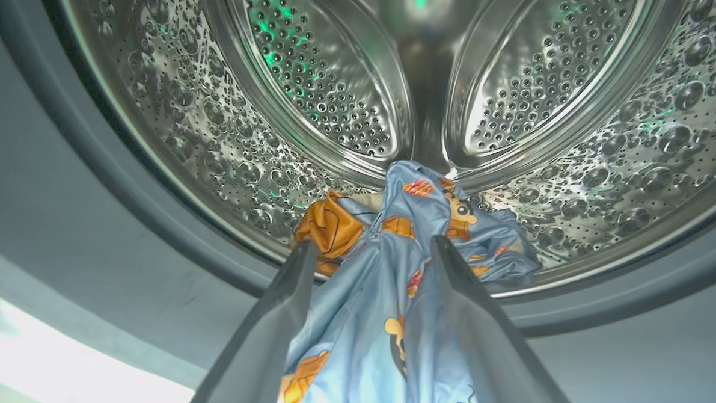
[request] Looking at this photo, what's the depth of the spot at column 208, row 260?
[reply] 18.0 centimetres
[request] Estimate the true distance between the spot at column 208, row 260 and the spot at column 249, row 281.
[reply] 2.9 centimetres
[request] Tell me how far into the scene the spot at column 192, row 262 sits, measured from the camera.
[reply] 17.2 centimetres
